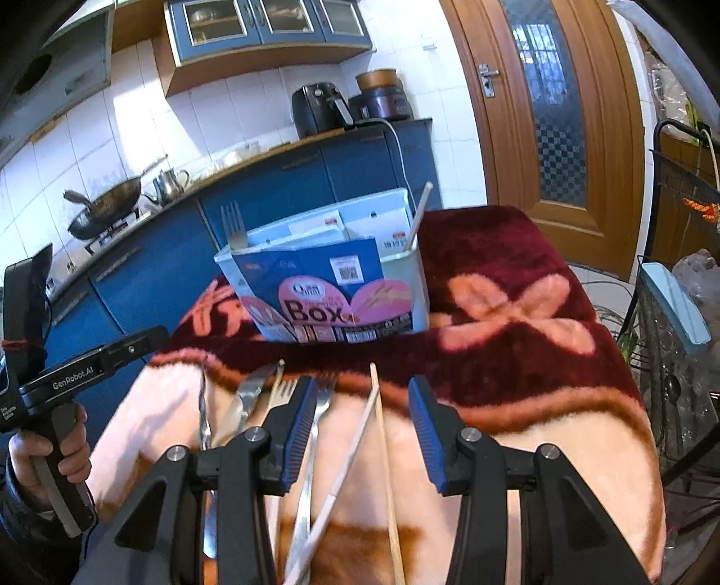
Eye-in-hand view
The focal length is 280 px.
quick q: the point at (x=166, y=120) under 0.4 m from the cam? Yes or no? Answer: no
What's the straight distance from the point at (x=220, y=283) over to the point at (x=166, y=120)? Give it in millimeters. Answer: Around 1015 mm, point to point.
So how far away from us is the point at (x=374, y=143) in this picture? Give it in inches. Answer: Approximately 39.8 in.
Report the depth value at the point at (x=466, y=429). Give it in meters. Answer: 0.078 m, roughly.
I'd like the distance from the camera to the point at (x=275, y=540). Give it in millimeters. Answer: The camera is 120 mm from the point at (x=275, y=540).
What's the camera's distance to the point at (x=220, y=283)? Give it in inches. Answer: Around 18.5 in.
